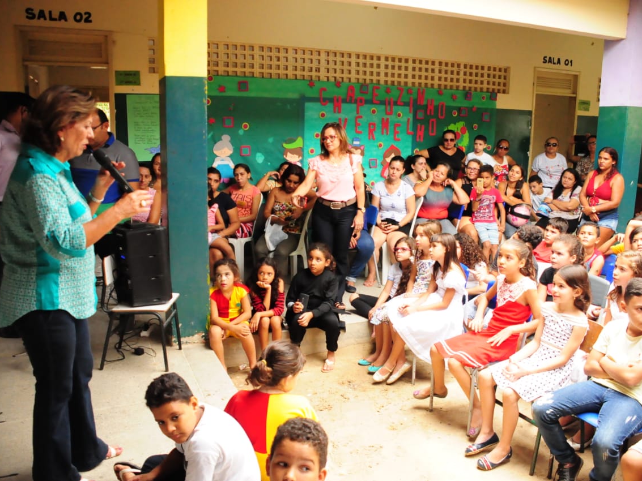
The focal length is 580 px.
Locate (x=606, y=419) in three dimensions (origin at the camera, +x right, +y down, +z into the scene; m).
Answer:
(1.39, 0.88, 2.84)

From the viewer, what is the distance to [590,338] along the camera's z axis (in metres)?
3.51

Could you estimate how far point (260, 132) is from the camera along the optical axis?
272 inches

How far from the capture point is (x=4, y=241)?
82.6 inches

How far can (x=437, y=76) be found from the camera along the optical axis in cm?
784

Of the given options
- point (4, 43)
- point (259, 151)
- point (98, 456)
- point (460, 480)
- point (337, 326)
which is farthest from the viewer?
point (259, 151)

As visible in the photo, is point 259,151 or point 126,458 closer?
point 126,458

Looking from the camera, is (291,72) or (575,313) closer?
(575,313)

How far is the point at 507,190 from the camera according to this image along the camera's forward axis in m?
6.94

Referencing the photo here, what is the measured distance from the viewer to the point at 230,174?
681cm

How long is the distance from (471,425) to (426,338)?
2.42 ft

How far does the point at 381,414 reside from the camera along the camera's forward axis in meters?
4.01

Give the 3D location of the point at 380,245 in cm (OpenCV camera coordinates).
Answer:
(62, 6, 602)

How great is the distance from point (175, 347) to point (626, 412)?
291cm

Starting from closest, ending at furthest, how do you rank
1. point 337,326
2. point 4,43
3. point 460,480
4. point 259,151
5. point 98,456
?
1. point 98,456
2. point 460,480
3. point 337,326
4. point 4,43
5. point 259,151

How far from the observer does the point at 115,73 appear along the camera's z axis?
6.28 meters

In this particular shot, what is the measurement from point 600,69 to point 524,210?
13.5 ft

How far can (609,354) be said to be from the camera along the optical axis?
9.82ft

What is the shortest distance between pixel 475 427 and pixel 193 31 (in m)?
3.25

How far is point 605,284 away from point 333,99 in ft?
14.0

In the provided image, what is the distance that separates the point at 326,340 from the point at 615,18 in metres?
4.52

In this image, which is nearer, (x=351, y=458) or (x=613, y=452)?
(x=613, y=452)

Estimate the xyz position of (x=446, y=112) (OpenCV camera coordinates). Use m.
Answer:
(1.72, -1.76, 7.96)
